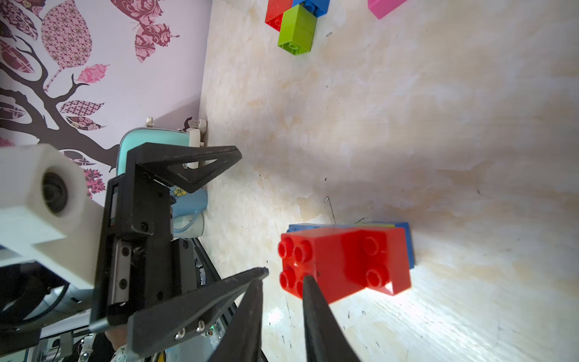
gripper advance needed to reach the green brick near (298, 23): 23.0 centimetres
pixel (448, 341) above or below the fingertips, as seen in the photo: below
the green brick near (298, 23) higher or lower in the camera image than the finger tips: higher
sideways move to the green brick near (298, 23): 1.7 centimetres right
